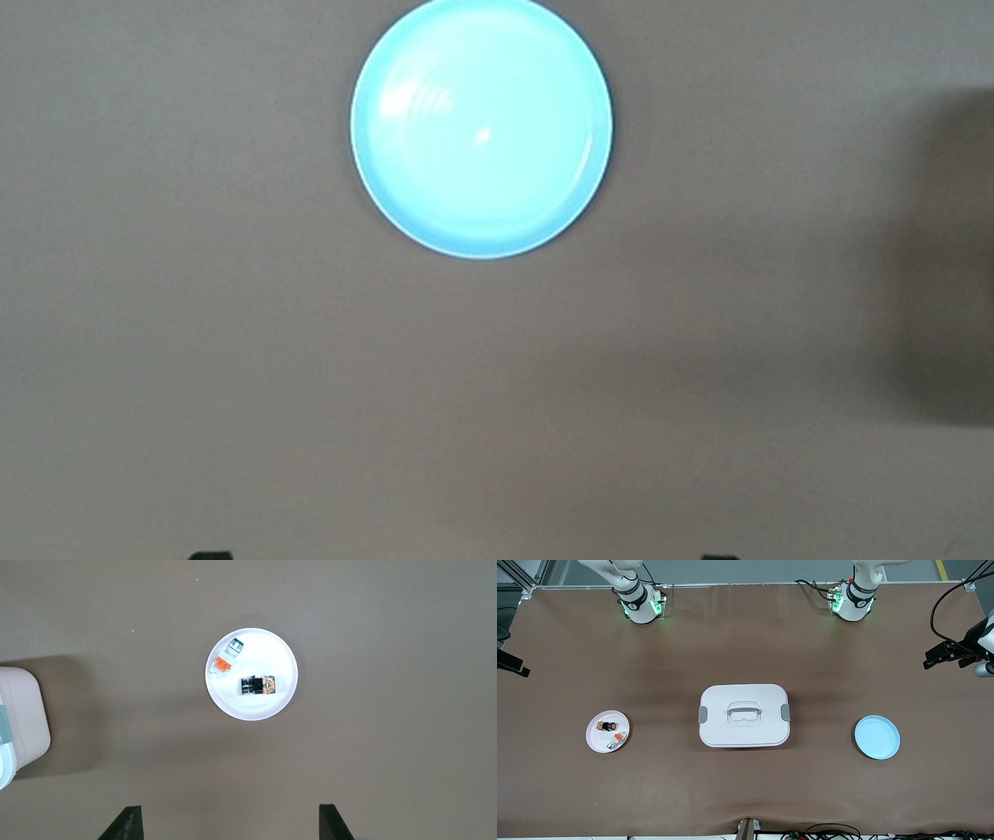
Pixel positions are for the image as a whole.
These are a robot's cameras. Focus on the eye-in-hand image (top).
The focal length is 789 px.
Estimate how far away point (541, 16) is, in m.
0.55
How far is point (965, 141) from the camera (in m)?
0.57
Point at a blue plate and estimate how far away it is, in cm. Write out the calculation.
Pixel: (481, 123)
Edges: (350, 125), (614, 125)
Span in pixels = 614 − 350 = 264 px
True span ≈ 18.8 cm
Distance from the camera = focal length × true span ÷ span in pixels = 789 × 18.8 ÷ 264 = 56.2 cm
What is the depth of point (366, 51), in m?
0.57
